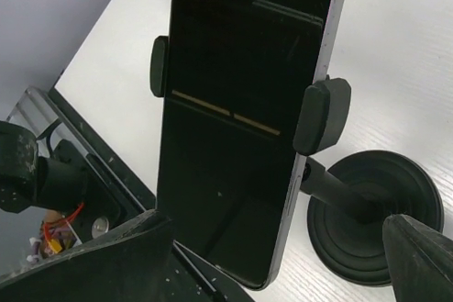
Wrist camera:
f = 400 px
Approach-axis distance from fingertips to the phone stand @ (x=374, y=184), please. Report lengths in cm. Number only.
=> 11.8
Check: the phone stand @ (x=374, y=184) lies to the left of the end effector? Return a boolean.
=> False
